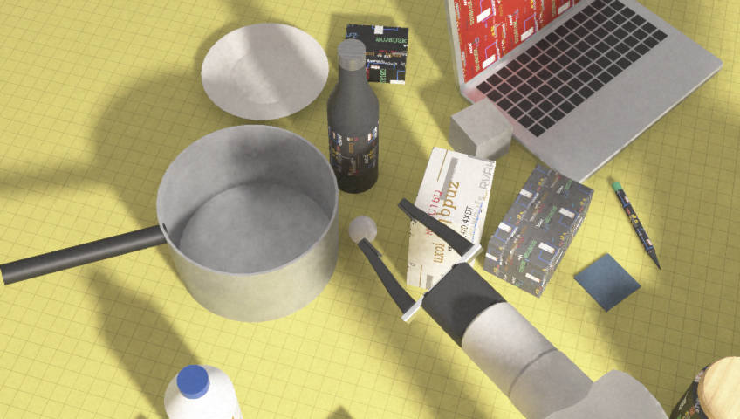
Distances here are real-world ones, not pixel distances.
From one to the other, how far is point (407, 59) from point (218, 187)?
0.33 meters

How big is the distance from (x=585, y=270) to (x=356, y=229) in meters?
0.28

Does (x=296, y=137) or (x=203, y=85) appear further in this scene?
(x=203, y=85)

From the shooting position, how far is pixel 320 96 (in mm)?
1287

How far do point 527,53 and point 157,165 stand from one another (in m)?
0.52

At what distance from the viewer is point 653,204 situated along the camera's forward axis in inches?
47.02

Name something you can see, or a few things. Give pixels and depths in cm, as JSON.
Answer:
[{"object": "bottle", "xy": [202, 394], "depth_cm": 91.3}, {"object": "ball", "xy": [362, 229], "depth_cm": 113.7}]

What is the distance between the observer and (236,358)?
108.3 centimetres

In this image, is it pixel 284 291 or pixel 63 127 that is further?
pixel 63 127

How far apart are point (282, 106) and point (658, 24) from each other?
1.759 ft

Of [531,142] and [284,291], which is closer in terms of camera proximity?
[284,291]

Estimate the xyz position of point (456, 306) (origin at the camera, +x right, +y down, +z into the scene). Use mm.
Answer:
(73, 81, 807)

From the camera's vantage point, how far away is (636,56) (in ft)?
4.29

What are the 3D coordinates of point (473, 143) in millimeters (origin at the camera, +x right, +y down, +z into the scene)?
(126, -80, 1180)

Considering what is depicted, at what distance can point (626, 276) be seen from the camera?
3.729 feet

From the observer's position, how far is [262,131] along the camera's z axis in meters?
1.12

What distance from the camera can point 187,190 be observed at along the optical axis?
114.0cm

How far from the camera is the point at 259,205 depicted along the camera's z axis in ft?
3.90
